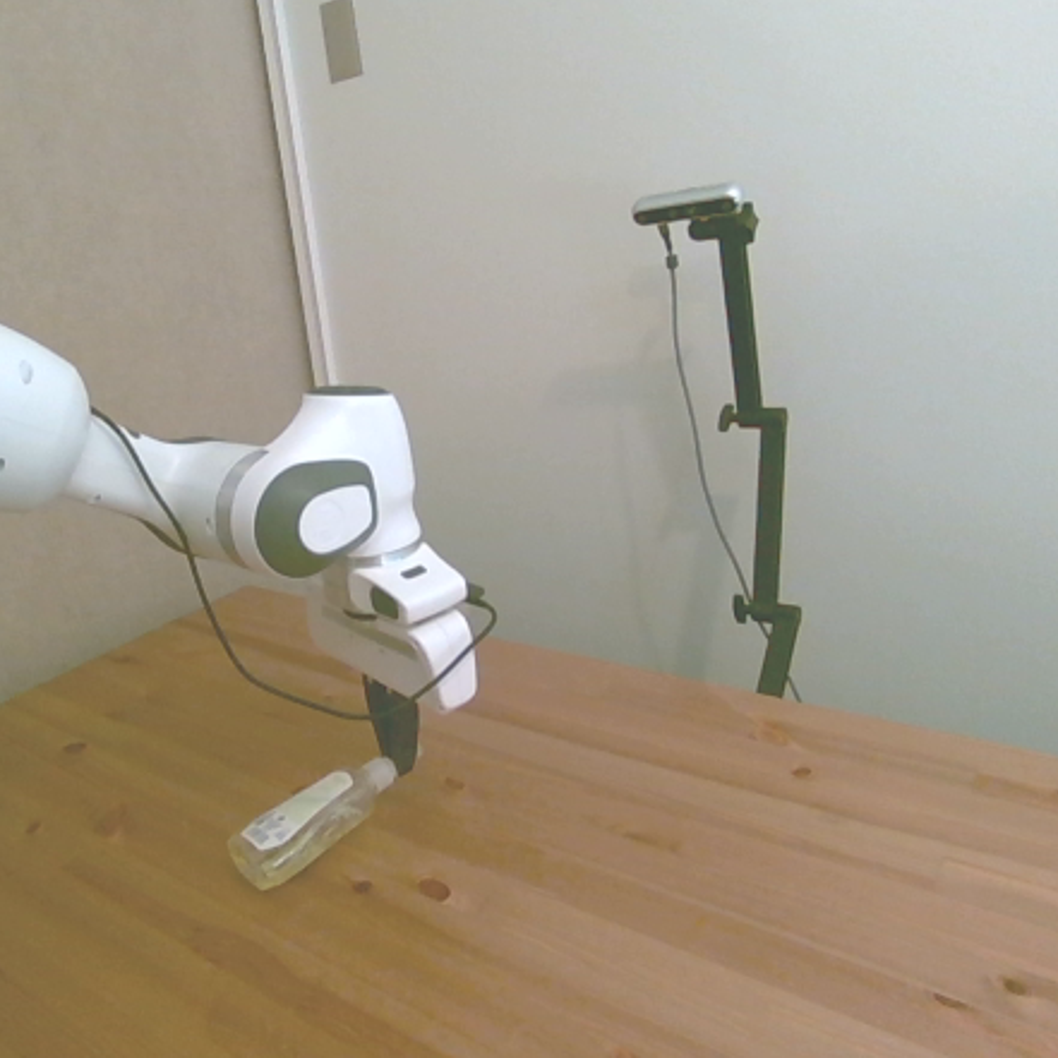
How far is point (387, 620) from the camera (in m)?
0.757
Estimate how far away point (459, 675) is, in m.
0.745
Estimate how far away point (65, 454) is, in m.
0.548
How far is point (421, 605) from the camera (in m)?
0.730
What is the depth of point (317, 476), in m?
0.686
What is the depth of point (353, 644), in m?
0.832
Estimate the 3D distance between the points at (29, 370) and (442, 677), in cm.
38.2
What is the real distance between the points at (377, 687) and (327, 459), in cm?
23.7
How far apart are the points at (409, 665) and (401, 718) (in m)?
0.079
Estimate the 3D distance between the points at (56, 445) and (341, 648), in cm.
38.5
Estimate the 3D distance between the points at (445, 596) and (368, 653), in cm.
11.2
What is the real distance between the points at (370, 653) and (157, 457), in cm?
24.5
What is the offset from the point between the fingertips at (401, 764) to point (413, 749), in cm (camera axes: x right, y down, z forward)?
1.0, -1.6, -1.1
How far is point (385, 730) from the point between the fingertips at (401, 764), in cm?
4.0
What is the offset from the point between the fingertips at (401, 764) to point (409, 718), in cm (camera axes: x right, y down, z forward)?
0.6, -4.8, -2.9
